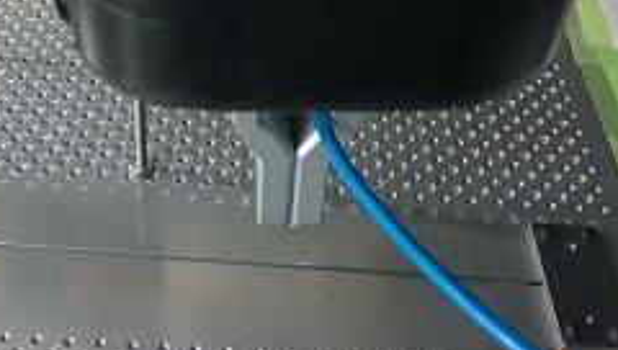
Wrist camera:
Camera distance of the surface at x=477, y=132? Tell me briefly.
The camera is 658 mm from the surface at x=477, y=132.
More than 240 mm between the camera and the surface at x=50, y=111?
yes
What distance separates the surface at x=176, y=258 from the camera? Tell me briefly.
About 536 mm from the camera.
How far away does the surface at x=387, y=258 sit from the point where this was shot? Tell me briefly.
I'd estimate 561 mm.
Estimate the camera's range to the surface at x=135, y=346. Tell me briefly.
492 mm from the camera.
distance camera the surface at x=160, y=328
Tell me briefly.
Estimated at 499 mm.
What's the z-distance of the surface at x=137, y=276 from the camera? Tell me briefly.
Approximately 521 mm.
